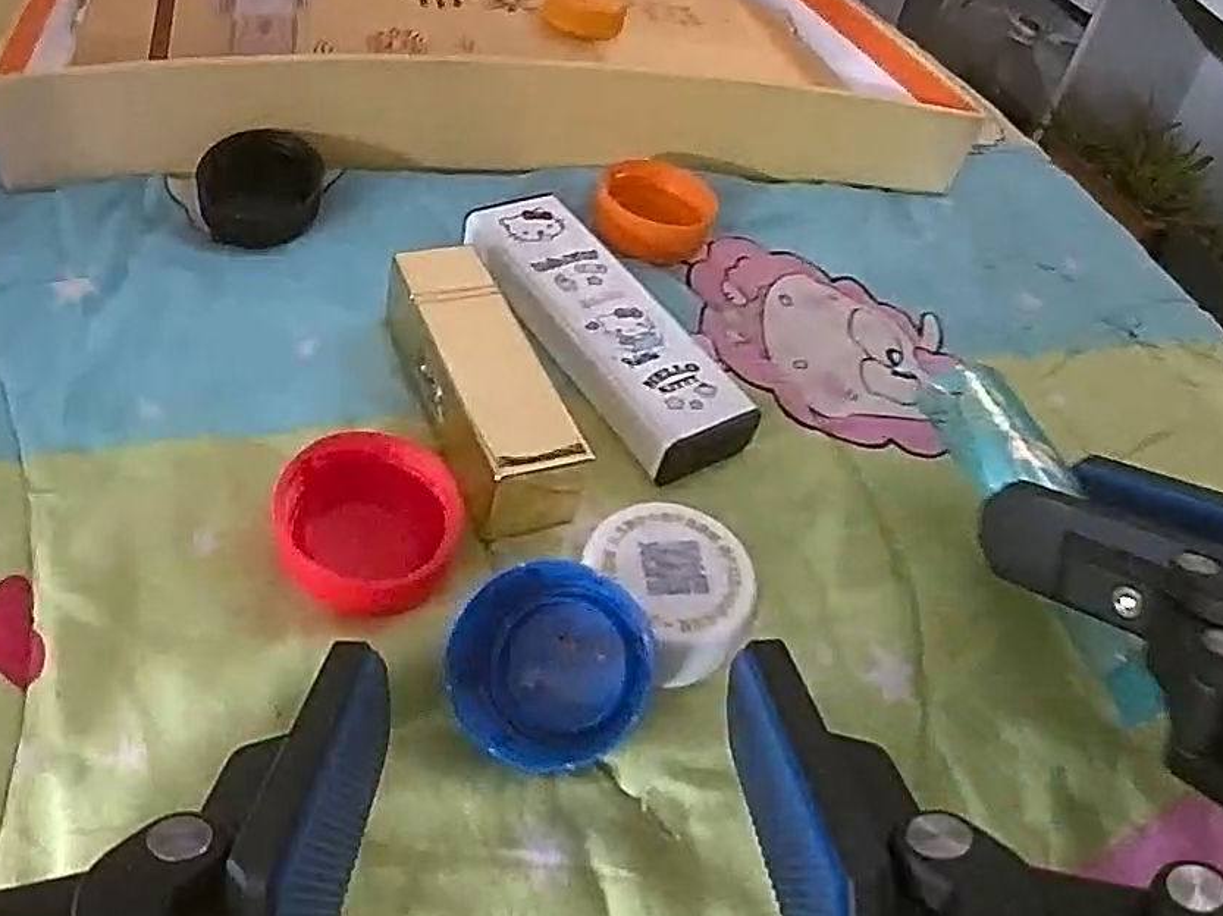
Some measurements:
Measure the straight-line distance from the orange cap at pixel (x=649, y=209) to the gold box at pixel (x=511, y=441). [millimetres] Format: JSON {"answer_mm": 106}
Tell me if the blue cap at pixel (x=552, y=652) is wider than 10 mm. Format: JSON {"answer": true}
Which lies at the greater depth: the gold box at pixel (x=511, y=441) or the orange cap at pixel (x=649, y=209)? Format: JSON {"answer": "orange cap"}
